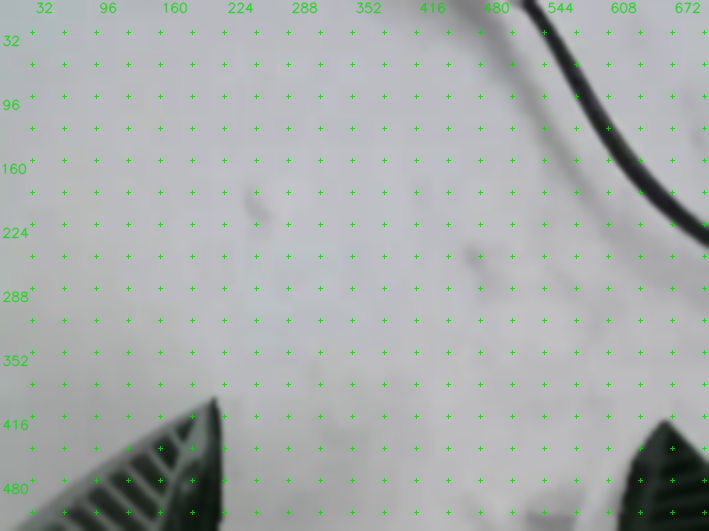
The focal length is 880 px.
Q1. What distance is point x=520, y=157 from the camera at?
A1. 231 millimetres

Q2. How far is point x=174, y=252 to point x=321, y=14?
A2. 83 millimetres

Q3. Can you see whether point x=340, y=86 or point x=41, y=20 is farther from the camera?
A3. point x=41, y=20

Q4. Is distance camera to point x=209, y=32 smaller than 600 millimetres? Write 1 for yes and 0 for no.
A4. 1

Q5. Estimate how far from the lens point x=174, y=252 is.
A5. 264 millimetres

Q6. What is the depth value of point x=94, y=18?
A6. 296 millimetres

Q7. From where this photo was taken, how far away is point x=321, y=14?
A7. 262 millimetres

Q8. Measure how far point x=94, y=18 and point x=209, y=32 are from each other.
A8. 49 millimetres

